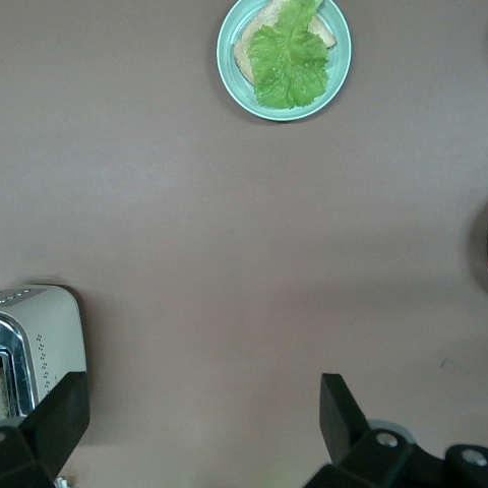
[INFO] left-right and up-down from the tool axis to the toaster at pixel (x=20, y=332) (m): 0.252 left and 0.073 down
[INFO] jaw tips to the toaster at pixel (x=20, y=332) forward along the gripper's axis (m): 0.323
